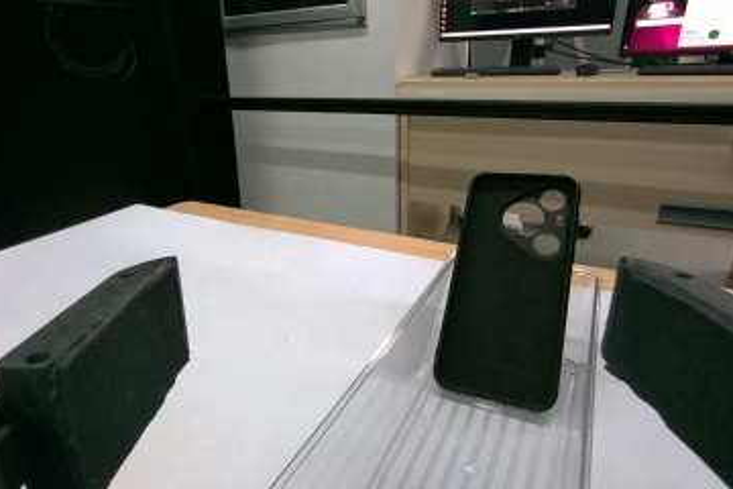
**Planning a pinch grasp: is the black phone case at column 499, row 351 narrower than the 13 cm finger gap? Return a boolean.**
True

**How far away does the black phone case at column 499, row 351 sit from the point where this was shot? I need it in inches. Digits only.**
12

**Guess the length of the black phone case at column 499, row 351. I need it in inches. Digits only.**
6

